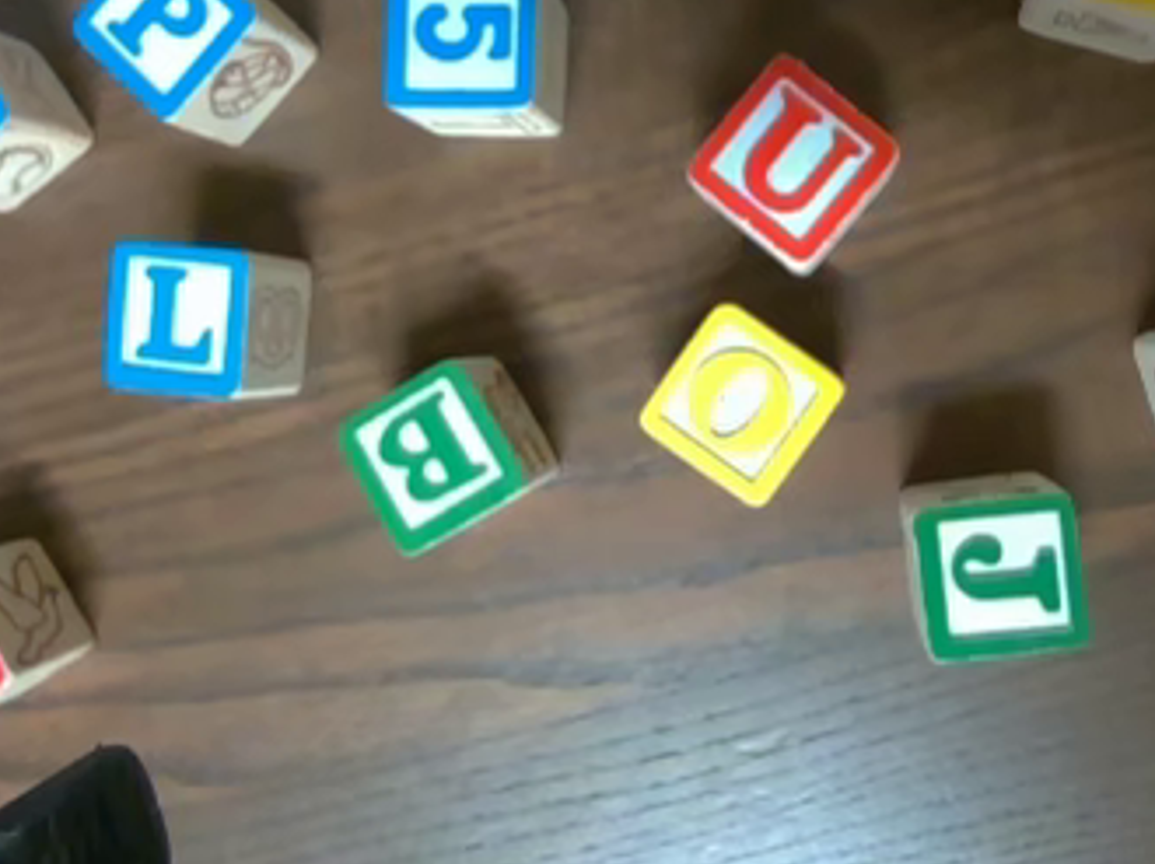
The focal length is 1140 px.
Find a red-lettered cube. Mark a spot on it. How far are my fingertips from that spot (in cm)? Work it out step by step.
Where the fingertips would meet: pixel (676, 820), depth ≈ 9.5 cm
Red-lettered cube: pixel (796, 166), depth ≈ 21.7 cm
Ahead = object depth - fingertip depth = 21.7 - 9.5 = 12.2 cm
Right of the fingertips ≈ 2.3 cm
Down from the fingertips ≈ -8.0 cm
Total distance = sqrt(ahead^2 + right^2 + down^2) = sqrt(12.2^2 + 2.3^2 + (-8.0)^2) = 14.8 cm
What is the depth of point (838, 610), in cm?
25.0
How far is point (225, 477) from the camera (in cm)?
26.3
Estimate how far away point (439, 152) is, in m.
0.254
